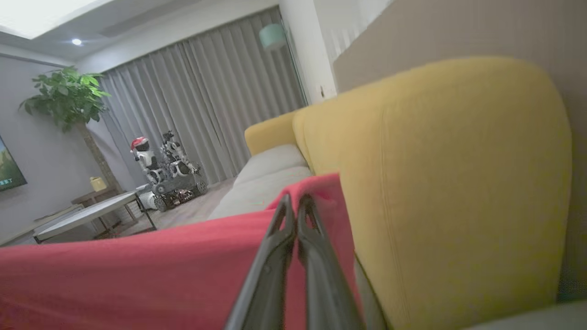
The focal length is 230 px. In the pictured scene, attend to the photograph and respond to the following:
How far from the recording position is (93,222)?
235.0cm

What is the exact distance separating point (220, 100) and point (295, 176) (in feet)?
9.03

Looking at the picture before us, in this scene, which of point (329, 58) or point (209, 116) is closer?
point (329, 58)

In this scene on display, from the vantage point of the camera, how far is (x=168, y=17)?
3001 mm

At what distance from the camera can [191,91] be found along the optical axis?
3.32 meters

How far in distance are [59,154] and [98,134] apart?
2.367 feet

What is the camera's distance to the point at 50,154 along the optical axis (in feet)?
7.82

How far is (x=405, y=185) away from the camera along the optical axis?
0.995 ft

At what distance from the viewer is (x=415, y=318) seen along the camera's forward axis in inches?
14.90

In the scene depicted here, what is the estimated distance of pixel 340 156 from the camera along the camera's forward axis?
1.474ft

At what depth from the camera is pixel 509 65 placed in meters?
0.28

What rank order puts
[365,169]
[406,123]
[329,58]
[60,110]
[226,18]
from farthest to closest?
[226,18] > [60,110] > [329,58] > [365,169] > [406,123]

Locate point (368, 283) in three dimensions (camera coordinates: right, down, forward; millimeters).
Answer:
(156, 211, 472)

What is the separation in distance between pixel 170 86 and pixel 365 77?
127.69 inches

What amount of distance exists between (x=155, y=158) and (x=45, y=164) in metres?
1.21

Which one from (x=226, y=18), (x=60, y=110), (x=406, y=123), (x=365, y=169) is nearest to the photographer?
(x=406, y=123)

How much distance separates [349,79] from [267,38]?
1907mm

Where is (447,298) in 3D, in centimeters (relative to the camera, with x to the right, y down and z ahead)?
(24.6, 18.5, 35.3)

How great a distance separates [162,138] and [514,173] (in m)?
4.00

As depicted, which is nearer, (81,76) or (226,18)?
(81,76)

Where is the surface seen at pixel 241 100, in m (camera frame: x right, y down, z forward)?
(-0.787, -1.243, 3.381)

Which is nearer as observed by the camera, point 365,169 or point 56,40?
point 365,169

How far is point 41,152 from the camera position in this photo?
2290mm
